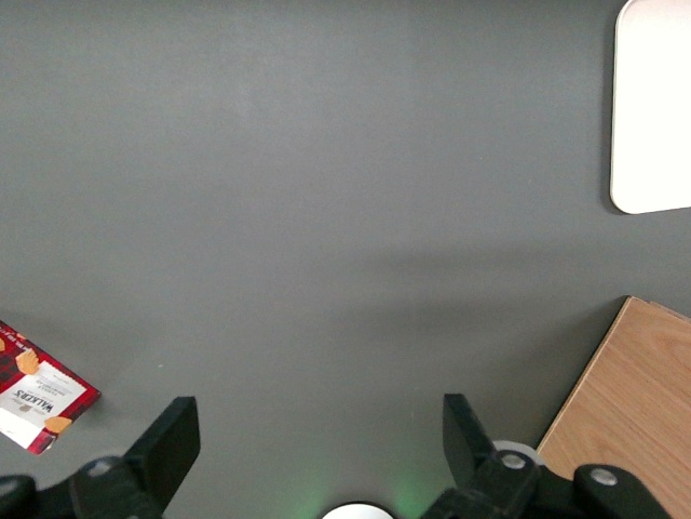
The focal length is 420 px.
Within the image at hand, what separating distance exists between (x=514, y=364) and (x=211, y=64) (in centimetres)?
58.8

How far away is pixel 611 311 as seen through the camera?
0.602 metres

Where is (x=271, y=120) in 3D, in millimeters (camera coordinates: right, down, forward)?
(-98, -184, 533)

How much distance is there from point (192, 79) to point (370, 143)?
9.31 inches

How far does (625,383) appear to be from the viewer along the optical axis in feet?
1.780

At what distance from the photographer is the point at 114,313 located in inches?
23.85

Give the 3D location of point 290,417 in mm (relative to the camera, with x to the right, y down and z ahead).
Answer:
(-90, 238, 652)

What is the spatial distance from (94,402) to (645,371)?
781 mm

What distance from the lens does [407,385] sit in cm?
63.6

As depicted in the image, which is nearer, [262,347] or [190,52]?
[190,52]

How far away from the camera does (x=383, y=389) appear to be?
638 mm

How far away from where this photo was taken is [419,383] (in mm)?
634

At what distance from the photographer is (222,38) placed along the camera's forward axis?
50.8cm

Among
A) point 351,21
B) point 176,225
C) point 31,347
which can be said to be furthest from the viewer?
point 31,347

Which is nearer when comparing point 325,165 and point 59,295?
point 325,165

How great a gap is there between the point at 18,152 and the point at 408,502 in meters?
0.774

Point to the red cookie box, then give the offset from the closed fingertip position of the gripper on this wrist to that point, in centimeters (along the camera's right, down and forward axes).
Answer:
(36, 396), offset (-41.7, 12.8, 40.9)

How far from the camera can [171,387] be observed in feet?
2.097
